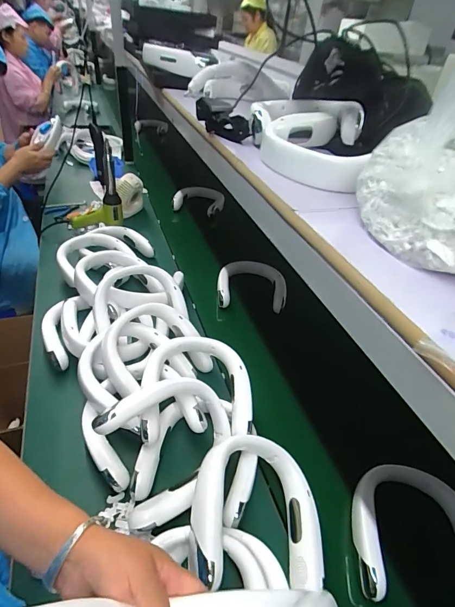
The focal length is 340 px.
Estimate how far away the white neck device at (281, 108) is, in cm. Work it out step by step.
Opposite edges: (249, 121), (364, 121)
Real size ≈ 18.8 cm
Apparent size = 364 − 249 = 115 px
Distance = focal length × real size ÷ apparent size = 340 × 18.8 ÷ 115 = 55.6 cm
